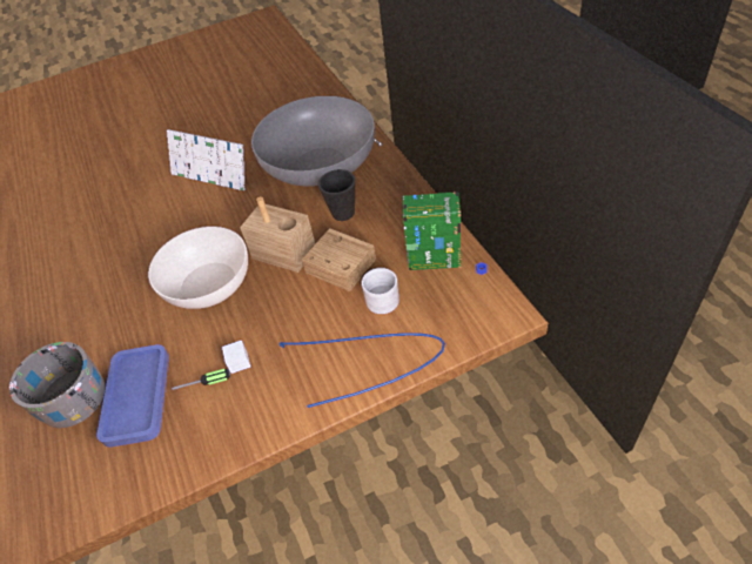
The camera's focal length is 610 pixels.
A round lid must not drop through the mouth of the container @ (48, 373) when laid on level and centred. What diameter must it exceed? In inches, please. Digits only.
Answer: 3.6
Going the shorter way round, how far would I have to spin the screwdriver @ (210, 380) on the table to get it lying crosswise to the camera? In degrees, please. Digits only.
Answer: 14
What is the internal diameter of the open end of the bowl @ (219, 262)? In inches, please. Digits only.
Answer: 5.8
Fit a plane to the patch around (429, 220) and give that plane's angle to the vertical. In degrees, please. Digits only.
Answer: 2
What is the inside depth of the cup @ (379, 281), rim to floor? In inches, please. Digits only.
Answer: 1.4
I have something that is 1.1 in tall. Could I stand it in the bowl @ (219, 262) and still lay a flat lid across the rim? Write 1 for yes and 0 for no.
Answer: 1
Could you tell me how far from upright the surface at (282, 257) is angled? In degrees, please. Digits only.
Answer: 0
